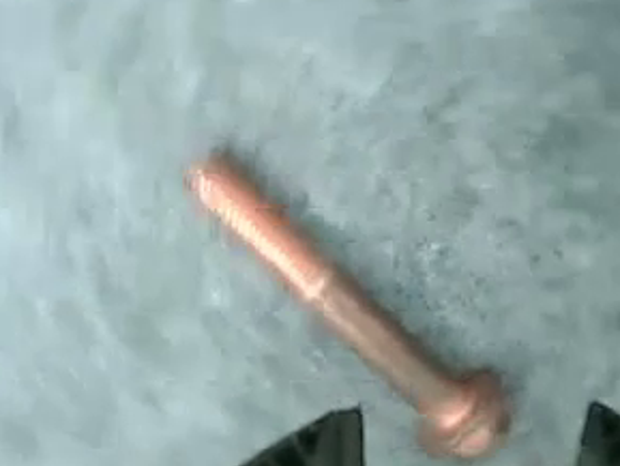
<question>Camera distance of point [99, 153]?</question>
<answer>about 179 millimeters</answer>
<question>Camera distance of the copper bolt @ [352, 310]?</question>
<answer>about 184 millimeters</answer>
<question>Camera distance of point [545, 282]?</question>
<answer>about 180 millimeters</answer>
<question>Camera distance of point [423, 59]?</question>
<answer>about 165 millimeters</answer>
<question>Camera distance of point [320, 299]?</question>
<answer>about 183 millimeters</answer>
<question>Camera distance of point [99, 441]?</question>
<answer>about 205 millimeters</answer>
